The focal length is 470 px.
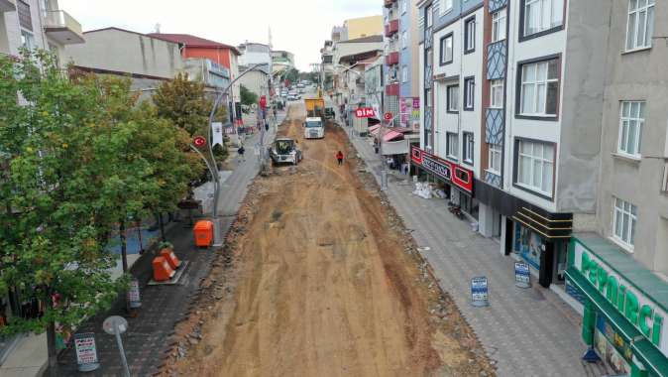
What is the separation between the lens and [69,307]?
1102 cm

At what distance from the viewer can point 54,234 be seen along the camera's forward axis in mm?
10172

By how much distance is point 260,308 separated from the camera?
1630cm

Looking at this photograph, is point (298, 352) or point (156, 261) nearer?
point (298, 352)

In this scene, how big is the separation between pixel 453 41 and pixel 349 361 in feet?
59.8

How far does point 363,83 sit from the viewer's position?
2677 inches

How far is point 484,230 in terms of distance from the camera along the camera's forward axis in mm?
22297

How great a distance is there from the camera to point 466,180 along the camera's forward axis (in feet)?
74.8

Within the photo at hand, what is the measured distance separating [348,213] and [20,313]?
16.9m

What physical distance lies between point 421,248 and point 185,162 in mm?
11504

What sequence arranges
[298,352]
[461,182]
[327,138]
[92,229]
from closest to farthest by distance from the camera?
[92,229] < [298,352] < [461,182] < [327,138]

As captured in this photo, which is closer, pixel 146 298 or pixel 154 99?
pixel 146 298

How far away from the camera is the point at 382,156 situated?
3462 centimetres

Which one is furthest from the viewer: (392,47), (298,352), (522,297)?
(392,47)

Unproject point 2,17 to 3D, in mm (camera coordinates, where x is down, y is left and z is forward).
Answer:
(-5797, 11240, 15969)

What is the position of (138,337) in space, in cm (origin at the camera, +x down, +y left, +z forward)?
(448, 587, 1413)

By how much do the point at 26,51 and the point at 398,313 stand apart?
1292cm

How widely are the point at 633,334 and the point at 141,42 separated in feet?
136

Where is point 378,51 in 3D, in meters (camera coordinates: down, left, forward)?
(-22.68, -7.29, 77.81)

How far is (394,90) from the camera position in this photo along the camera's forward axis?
44.7 meters

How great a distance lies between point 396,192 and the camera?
3200cm

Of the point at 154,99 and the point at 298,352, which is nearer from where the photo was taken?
the point at 298,352

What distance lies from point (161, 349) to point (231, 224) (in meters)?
12.7
